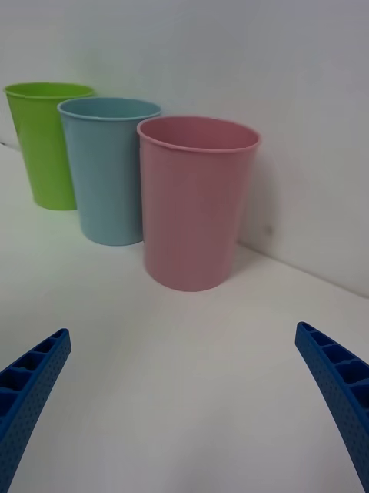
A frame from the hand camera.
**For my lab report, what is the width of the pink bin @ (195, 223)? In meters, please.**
0.144 meters

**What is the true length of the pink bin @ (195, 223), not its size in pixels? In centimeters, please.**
26.6 centimeters

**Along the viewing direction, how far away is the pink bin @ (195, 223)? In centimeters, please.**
39.9 centimeters

